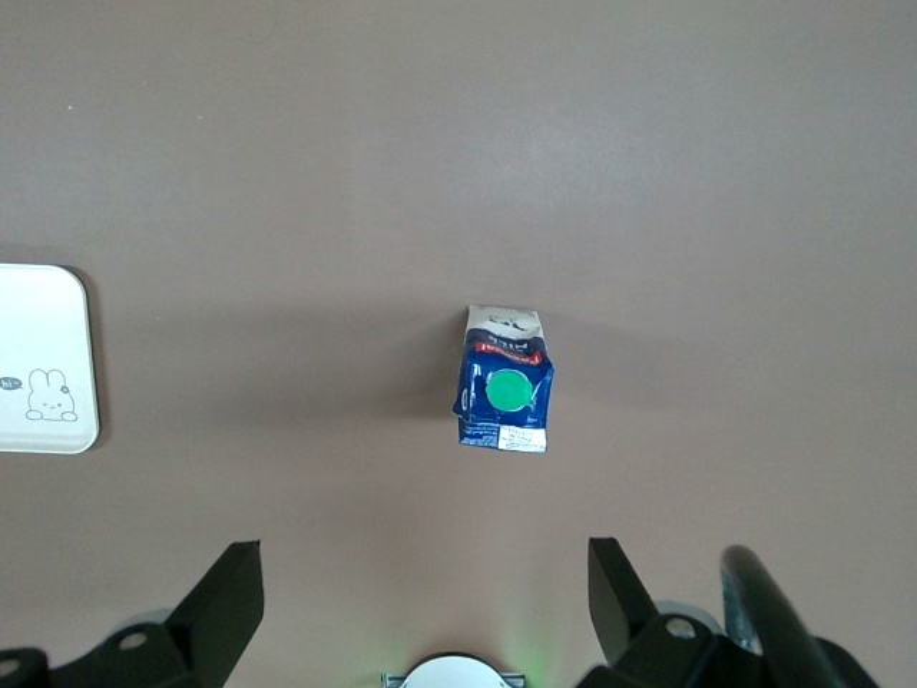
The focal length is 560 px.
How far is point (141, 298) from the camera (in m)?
0.613
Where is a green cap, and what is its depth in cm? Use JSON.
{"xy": [507, 390], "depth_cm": 42.6}
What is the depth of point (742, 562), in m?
0.152
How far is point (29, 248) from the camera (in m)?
0.601
